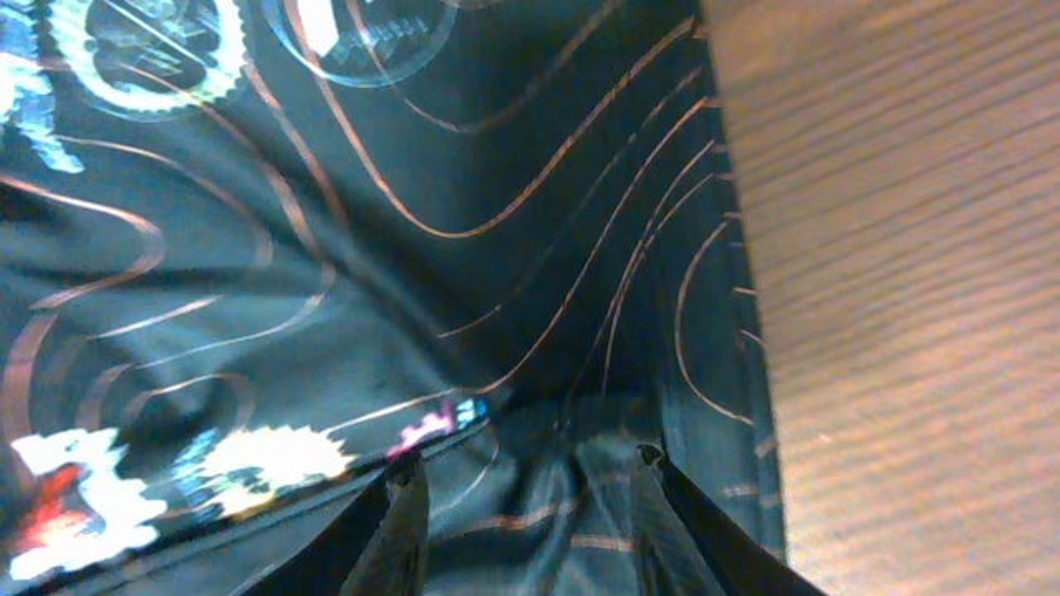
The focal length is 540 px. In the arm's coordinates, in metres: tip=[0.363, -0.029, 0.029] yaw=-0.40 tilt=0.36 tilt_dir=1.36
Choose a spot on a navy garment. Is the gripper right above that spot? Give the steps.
Navy garment: pixel (373, 250)
Spot straight below the gripper: (535, 429)
Gap right in the image ~ -0.038 m
Gap up in the image ~ 0.043 m
Image right, in the arm's axes = (cos(yaw), sin(yaw)) = (cos(-0.40), sin(-0.40)) = (0.921, -0.389)
Image up, in the arm's axes = (-sin(yaw), cos(yaw)) = (0.389, 0.921)
Move = gap right * image right + gap up * image up = -0.038 * (0.921, -0.389) + 0.043 * (0.389, 0.921) = (-0.018, 0.054) m
Goal = tip + move = (0.363, -0.029) + (-0.018, 0.054) = (0.345, 0.025) m
Distance to move = sqrt((-0.018)**2 + 0.054**2) = 0.057 m
Lined up (within 0.02 m)? 0.057 >= 0.02, so no
